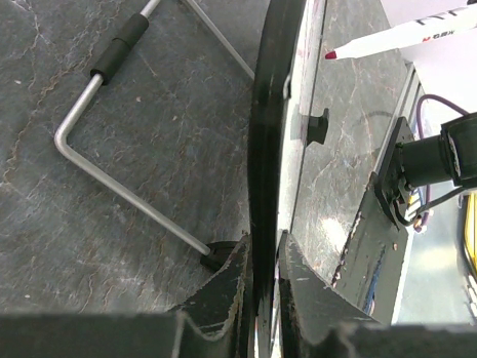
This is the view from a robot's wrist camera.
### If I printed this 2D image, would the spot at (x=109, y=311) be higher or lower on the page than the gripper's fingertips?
lower

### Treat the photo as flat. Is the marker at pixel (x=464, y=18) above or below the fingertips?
above

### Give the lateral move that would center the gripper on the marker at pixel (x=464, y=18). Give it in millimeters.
right by 87 mm

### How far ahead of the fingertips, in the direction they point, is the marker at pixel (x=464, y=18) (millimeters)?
about 89 mm

